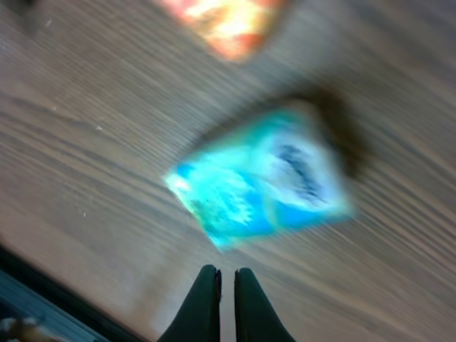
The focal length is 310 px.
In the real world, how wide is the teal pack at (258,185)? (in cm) 5.0 cm.
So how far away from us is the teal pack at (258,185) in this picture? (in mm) 134 mm.
